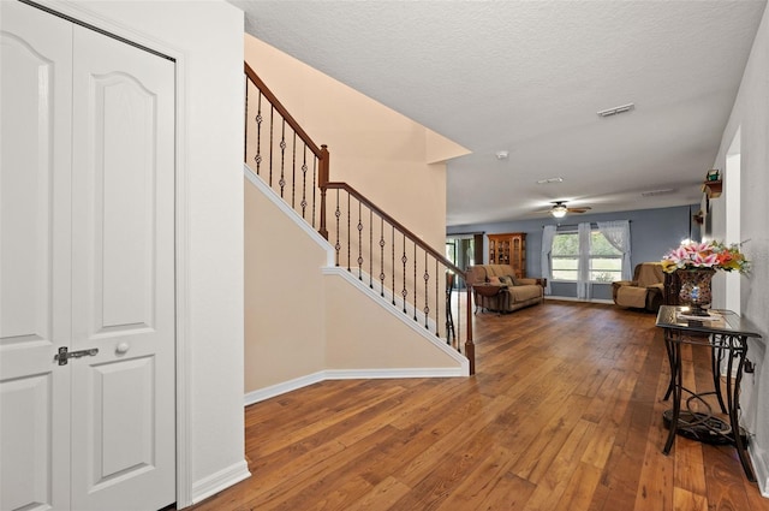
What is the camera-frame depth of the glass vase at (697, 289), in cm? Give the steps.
Opposite edges: (695, 268), (695, 315)
Real size across the line of sight ~ 31.8 cm
Apparent size = 315 - 268 = 47 px
Focal length ~ 330 px
Depth = focal length * real size / apparent size = 330 * 31.8 / 47 = 223.3 cm
